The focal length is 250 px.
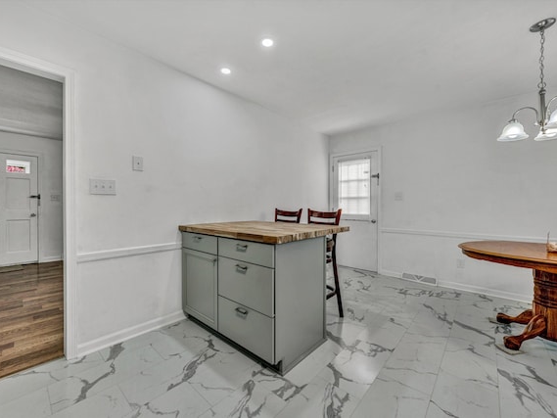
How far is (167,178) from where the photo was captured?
225 centimetres

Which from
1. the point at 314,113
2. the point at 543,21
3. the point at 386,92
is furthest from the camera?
the point at 314,113

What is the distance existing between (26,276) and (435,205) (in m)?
5.89

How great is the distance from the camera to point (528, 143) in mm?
2798

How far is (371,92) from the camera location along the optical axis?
9.15 feet

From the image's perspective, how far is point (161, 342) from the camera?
6.40 feet

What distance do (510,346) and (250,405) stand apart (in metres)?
1.93

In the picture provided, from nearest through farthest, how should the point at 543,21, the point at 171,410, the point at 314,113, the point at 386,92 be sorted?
the point at 171,410
the point at 543,21
the point at 386,92
the point at 314,113

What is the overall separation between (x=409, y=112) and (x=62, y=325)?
4.52m

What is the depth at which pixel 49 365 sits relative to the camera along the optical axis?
1637 millimetres

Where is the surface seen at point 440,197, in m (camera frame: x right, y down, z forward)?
(2.18, -0.16, 3.35)

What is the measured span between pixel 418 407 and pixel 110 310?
2.14 meters

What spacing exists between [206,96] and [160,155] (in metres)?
0.82

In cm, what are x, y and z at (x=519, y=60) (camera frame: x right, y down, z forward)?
(207, -128, 215)

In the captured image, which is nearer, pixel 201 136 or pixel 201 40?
pixel 201 40

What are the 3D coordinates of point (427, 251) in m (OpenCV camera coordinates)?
(2.05, 0.58, 3.45)

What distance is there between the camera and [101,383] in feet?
4.88

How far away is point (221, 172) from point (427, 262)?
9.83 ft

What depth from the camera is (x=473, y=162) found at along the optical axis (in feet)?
10.2

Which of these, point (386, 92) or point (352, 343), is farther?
point (386, 92)

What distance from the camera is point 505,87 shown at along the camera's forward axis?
2.65 metres

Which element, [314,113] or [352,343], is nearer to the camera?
[352,343]

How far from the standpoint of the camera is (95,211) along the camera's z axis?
6.06 feet
